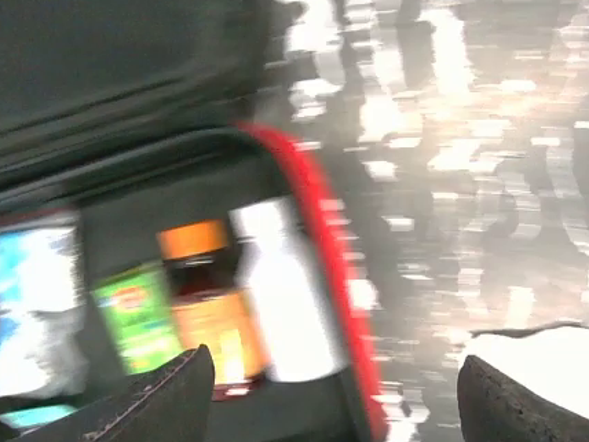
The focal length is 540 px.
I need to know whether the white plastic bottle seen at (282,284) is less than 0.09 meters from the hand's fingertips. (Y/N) N
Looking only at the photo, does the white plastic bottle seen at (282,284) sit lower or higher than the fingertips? higher
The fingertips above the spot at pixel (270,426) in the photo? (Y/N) Y
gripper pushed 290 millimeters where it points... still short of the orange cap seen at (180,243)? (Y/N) N
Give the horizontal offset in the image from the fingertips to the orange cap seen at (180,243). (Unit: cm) 8.4 centimeters to the left
